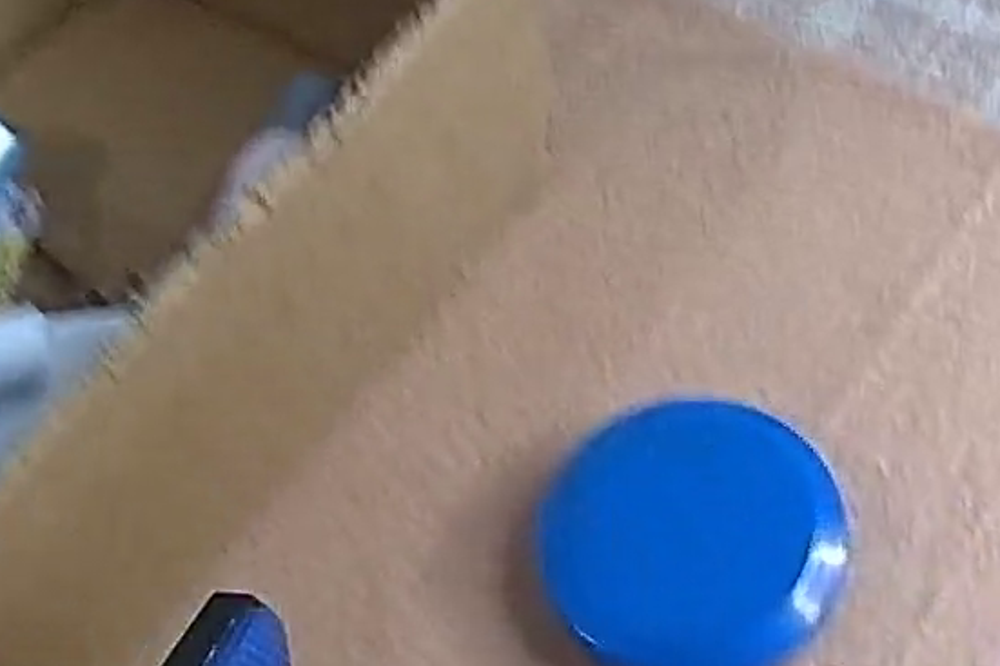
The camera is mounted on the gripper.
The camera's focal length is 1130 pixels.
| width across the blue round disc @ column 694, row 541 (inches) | 2 |
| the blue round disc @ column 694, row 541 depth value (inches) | 7 |
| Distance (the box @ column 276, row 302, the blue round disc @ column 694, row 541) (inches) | 3 |
